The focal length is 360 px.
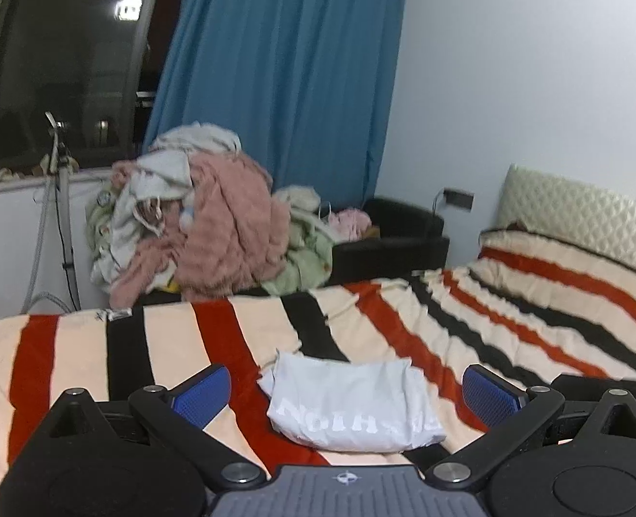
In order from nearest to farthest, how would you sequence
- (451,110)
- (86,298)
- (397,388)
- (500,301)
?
(397,388)
(500,301)
(86,298)
(451,110)

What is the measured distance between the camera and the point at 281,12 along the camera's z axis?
1595mm

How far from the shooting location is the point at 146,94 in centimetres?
159.2

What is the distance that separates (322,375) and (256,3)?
5.984ft

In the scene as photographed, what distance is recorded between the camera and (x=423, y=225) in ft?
6.042

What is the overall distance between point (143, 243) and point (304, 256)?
0.686 meters

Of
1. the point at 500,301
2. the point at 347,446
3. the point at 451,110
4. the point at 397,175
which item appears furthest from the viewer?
the point at 397,175

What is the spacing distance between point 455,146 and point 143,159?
1.502 metres

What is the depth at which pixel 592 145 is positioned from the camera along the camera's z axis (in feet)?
3.640

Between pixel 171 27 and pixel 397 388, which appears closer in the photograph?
pixel 397 388

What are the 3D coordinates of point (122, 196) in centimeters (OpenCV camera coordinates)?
(-77.3, -25.1, 125.1)

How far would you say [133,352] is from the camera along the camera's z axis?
0.616 meters

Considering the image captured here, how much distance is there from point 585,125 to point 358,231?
1223 mm

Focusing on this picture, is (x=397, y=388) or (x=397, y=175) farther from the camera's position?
(x=397, y=175)

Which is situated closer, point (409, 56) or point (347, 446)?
point (347, 446)

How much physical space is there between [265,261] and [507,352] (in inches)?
37.77

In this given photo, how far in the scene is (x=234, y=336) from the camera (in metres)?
0.731

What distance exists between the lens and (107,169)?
1.526 metres

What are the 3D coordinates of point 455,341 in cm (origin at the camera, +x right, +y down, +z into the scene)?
(33.9, 20.5, 83.0)

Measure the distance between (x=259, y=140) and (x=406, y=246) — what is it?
95.1 cm

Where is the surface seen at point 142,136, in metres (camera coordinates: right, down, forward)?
(-0.928, -0.647, 1.649)

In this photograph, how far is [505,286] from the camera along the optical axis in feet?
3.762

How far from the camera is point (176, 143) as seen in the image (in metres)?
1.379
